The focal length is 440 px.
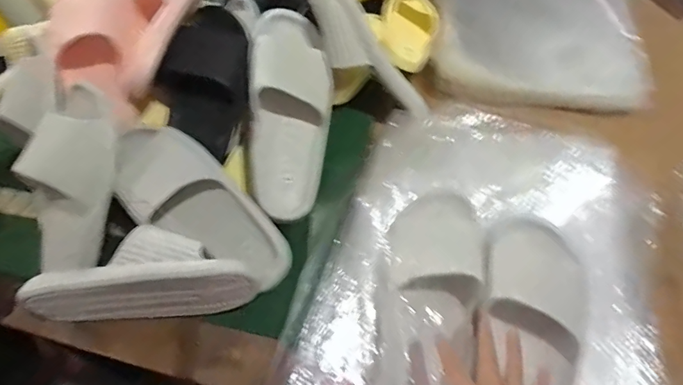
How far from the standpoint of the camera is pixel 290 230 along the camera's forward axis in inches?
22.55

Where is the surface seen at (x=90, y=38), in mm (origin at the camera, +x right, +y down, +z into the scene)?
(-304, -186, 529)

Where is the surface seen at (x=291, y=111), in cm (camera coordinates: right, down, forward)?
(-6.7, -10.8, 58.4)

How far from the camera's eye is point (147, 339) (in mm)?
513

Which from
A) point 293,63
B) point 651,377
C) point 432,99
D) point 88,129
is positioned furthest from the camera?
point 432,99

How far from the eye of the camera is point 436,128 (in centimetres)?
62.7

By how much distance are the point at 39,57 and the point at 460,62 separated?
57.1 centimetres

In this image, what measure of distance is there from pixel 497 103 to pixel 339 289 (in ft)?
1.289

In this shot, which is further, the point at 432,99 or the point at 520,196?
the point at 432,99

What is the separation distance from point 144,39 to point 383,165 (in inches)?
13.42

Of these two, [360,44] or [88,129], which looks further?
[360,44]

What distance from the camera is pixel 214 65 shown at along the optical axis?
0.603 meters

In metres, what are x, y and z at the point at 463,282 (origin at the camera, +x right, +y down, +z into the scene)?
(0.127, 0.093, 0.456)

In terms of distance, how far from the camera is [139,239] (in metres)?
0.458

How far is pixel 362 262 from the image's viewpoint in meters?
0.525

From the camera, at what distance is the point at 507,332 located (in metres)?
0.434

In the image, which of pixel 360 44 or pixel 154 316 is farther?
pixel 360 44

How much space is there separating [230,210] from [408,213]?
0.224 meters

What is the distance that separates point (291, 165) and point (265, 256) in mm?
131

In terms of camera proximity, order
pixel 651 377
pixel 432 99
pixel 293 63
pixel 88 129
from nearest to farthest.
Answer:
pixel 651 377 → pixel 88 129 → pixel 293 63 → pixel 432 99

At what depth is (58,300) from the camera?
0.482m

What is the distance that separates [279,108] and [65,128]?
250 millimetres

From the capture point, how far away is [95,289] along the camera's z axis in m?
0.465
